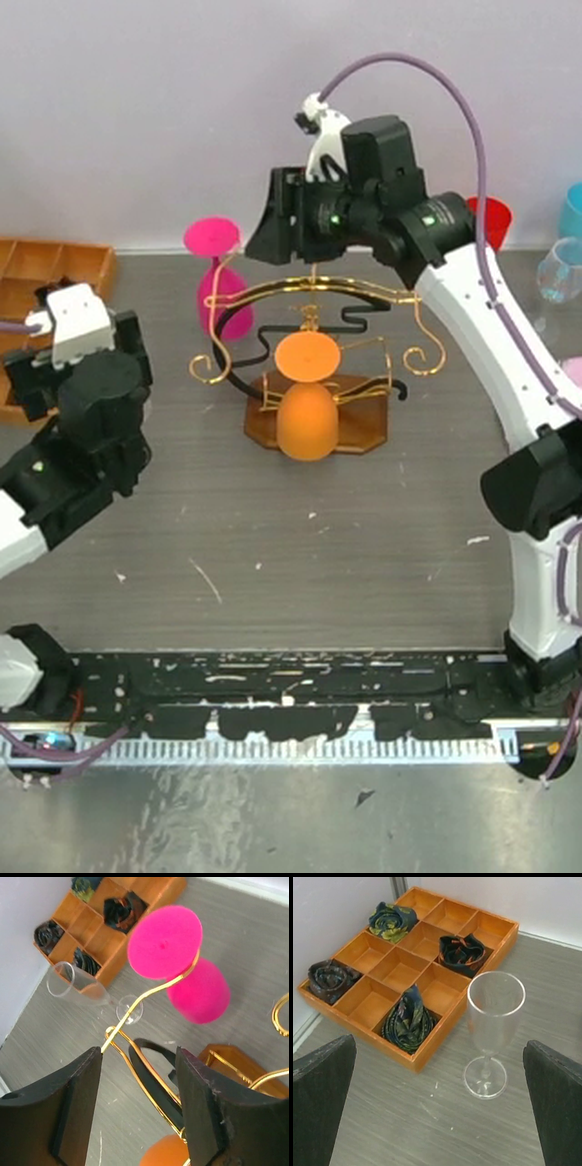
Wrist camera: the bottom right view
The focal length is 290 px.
1. Would moving the gripper 10 inches in its pointing direction leave it still before the rolled dark cloth at pixel 407,1021? (yes/no)
no
2. Determine the left-right offset of the rolled dark cloth at pixel 407,1021 from the fingertips. Give it in inches.
left by 2.1 inches
3. How far past the fingertips, in the pointing direction, is the compartmented wooden tray at pixel 399,968? Give it in inches.
13.8 inches
4. What lateral correction lines the TCP up with the compartmented wooden tray at pixel 399,968? Give it in inches.
left by 3.4 inches
